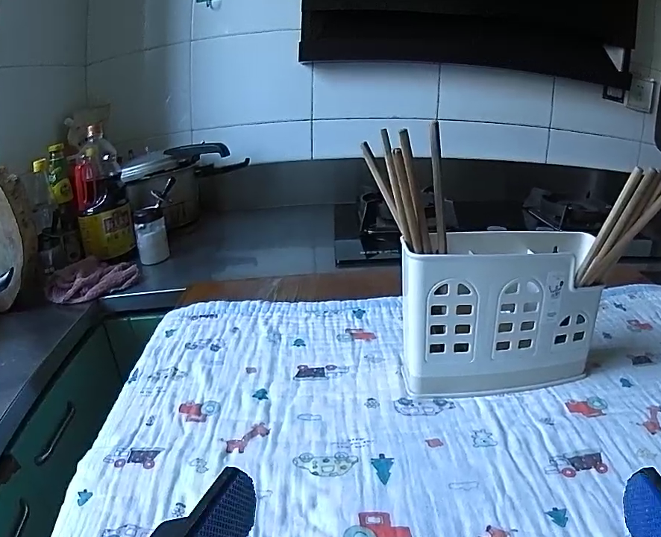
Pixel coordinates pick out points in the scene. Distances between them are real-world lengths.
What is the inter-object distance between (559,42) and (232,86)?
2.829 ft

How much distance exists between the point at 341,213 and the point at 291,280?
0.408 m

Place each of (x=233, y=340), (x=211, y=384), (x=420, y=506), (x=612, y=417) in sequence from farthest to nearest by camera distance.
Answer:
(x=233, y=340)
(x=211, y=384)
(x=612, y=417)
(x=420, y=506)

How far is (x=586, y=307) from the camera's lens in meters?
0.386

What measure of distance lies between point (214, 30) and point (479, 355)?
1.091m

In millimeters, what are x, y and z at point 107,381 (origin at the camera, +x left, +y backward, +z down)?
(419, -759, 183)

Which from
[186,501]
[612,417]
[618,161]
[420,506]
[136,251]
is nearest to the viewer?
[420,506]

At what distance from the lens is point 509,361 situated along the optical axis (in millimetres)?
398

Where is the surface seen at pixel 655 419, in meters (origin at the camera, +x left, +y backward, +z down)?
(-0.298, -0.332, 0.135)

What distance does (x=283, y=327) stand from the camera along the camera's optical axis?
1.869ft

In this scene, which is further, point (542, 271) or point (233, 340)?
point (233, 340)

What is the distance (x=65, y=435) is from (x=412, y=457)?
0.555 m

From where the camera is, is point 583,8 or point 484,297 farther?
point 583,8

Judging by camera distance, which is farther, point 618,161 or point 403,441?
point 618,161

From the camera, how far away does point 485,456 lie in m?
0.327

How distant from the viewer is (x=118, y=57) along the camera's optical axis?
43.11 inches

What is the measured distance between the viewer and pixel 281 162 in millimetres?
1190

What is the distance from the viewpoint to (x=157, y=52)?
109.6 centimetres

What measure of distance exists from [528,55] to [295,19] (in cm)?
60.4

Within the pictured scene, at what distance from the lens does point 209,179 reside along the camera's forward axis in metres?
1.204

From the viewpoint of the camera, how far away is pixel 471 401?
40.1 centimetres

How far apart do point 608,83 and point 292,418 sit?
3.982 feet

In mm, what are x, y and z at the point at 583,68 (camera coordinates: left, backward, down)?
(-640, -1039, -578)
